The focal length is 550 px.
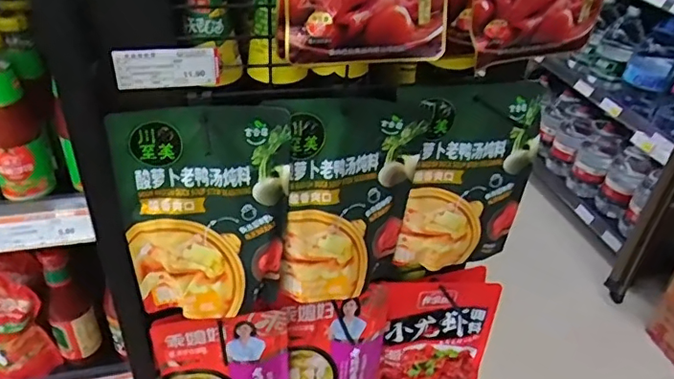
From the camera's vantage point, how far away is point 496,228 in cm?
71.7

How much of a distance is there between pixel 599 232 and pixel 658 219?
0.325m

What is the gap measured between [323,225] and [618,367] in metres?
1.526

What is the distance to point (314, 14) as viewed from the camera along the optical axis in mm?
457

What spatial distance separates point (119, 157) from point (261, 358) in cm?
34.8

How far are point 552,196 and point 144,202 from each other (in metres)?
1.997

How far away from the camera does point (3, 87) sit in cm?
51.4

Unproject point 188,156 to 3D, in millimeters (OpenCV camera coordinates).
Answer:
(-155, -34, 567)

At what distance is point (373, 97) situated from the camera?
581 millimetres

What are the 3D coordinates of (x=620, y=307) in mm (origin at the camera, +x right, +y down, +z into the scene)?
(1021, 425, 1962)

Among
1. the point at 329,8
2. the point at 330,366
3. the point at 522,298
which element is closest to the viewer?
the point at 329,8

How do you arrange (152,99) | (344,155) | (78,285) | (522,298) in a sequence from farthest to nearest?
1. (522,298)
2. (78,285)
3. (344,155)
4. (152,99)

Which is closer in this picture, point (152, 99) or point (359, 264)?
point (152, 99)

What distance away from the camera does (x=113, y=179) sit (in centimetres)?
55.8

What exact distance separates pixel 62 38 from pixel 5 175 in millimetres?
180

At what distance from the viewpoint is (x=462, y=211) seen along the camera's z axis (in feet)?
2.231

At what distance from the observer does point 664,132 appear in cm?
183.7

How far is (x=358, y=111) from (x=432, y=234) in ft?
0.644

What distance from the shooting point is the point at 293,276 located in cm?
66.2

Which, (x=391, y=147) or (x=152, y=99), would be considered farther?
(x=391, y=147)

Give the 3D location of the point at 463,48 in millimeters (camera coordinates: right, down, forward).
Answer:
(122, -136, 524)

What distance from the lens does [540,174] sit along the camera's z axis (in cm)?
233.8

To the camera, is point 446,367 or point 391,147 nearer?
point 391,147
